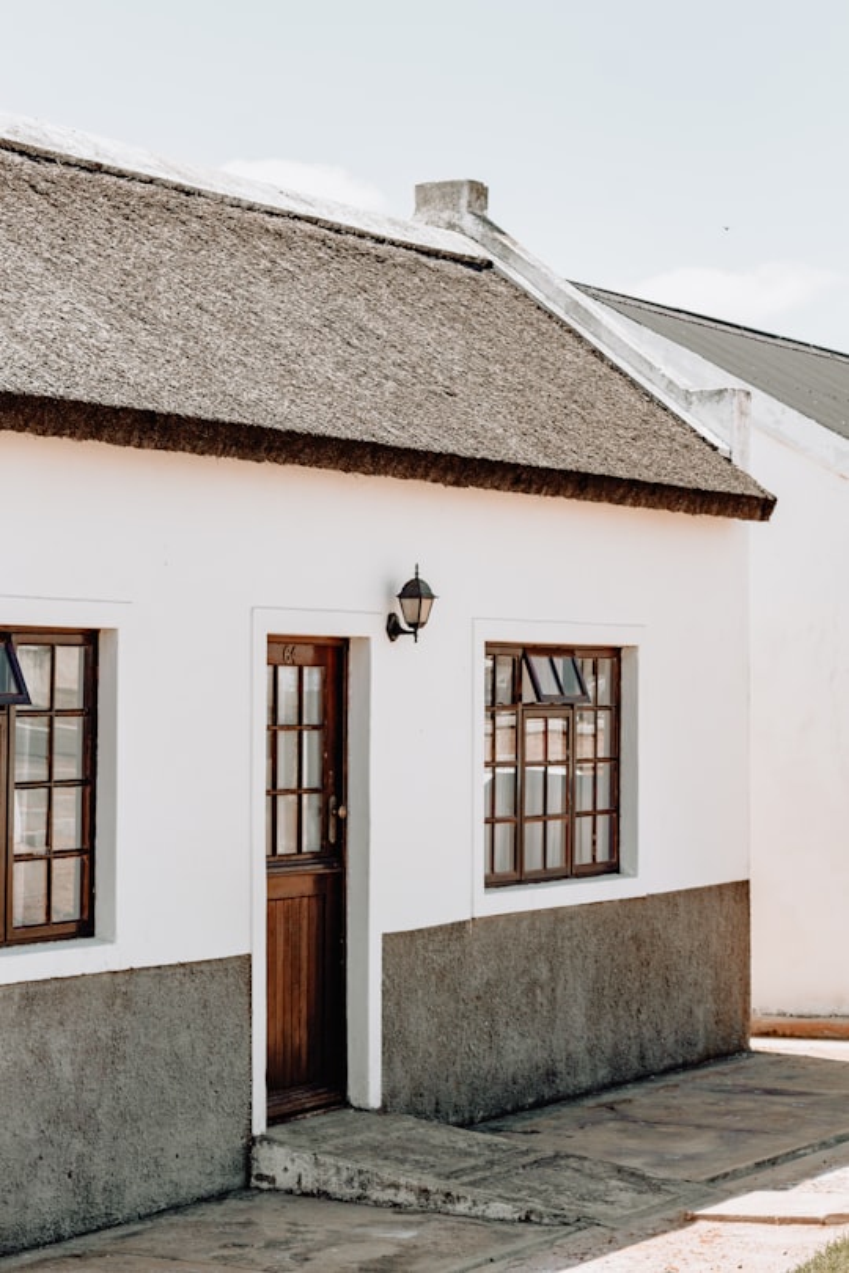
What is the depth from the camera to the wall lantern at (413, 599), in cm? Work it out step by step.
Edge pixels: (418, 570), (389, 640)
Real span across the line of sight ≈ 37.6 cm
Apparent span = √((418 − 389)² + (640 − 570)²) = 76 px
Focal length ≈ 1920 px
Distance = focal length × real span / apparent span = 1920 × 37.6 / 76 = 949.9 cm
